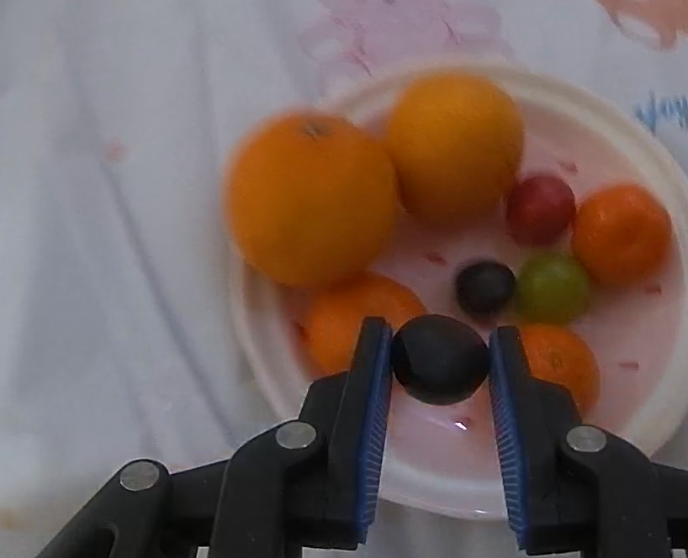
The estimated depth of the surface at (103, 159) from the camera is 22.3 centimetres.
The estimated depth of the surface at (389, 333) from the camera is 11.8 centimetres.
The estimated depth of the surface at (23, 381) from the camera is 18.2 centimetres.
The estimated depth of the surface at (526, 267) from the camera is 19.2 centimetres.
The estimated depth of the surface at (529, 237) from the camera is 20.4 centimetres.
